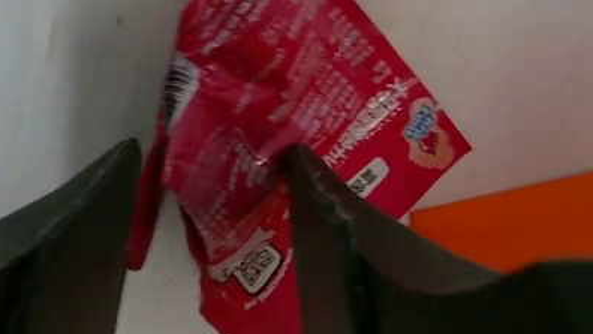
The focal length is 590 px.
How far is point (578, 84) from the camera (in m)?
0.178
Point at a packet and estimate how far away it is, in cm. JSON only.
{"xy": [282, 63], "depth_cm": 13.4}
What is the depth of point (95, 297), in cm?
10.7
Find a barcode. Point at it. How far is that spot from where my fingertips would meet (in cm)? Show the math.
Where the fingertips would meet: at (212, 156), depth ≈ 14.9 cm
Barcode: at (181, 83), depth ≈ 12.2 cm
Ahead = object depth - fingertip depth = 12.2 - 14.9 = -2.7 cm
Right of the fingertips ≈ -0.5 cm
Down from the fingertips ≈ -1.8 cm
Distance = √(ahead² + right² + down²) = √((-2.7)² + (-0.5)² + (-1.8)²) = 3.3 cm
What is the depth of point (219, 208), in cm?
13.2
